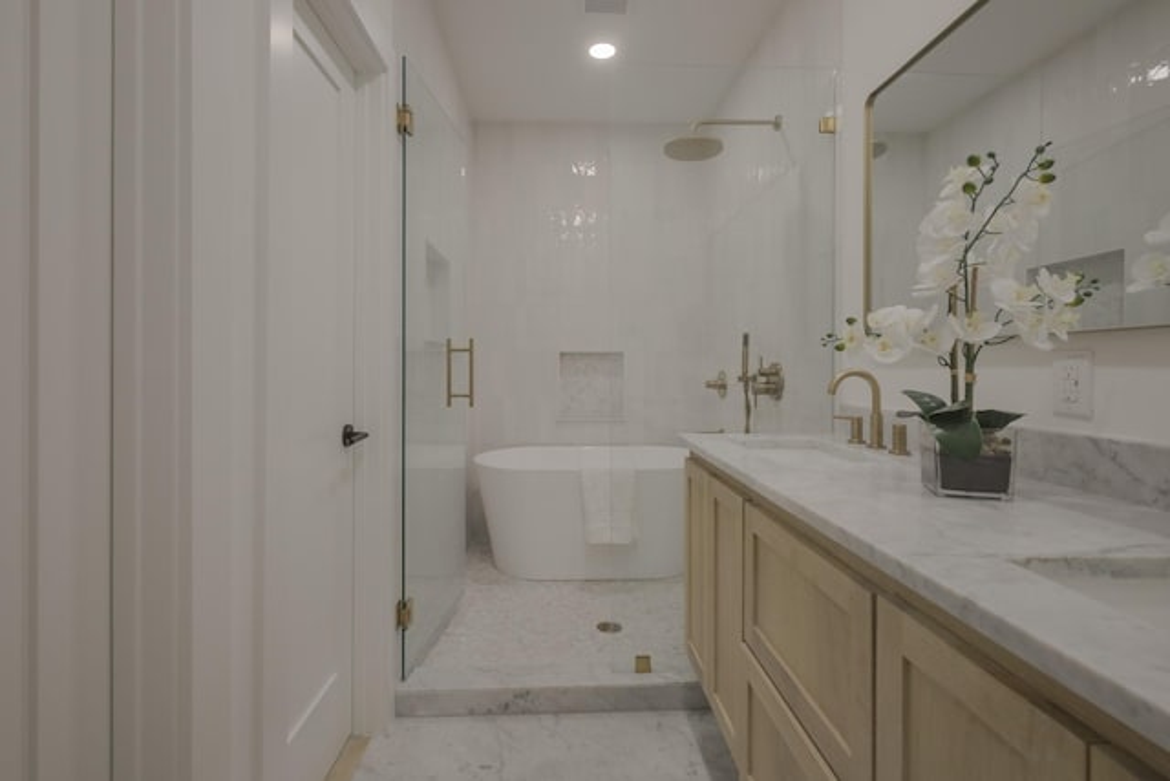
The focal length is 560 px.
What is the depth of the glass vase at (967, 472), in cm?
95.4
